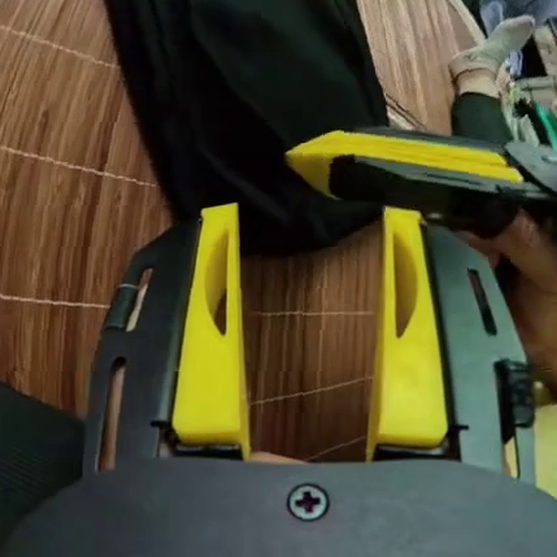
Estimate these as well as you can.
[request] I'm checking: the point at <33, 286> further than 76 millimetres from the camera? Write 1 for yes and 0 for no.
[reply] 1
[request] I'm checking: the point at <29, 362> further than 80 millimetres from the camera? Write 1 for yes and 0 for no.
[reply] 1
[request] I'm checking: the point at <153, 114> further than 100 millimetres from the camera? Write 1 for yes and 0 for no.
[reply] 1
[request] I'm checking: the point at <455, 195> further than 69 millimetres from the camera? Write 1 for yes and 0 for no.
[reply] 1
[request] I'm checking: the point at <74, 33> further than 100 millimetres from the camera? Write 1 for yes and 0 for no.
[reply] 1
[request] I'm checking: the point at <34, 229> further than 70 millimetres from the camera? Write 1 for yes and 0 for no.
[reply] 1
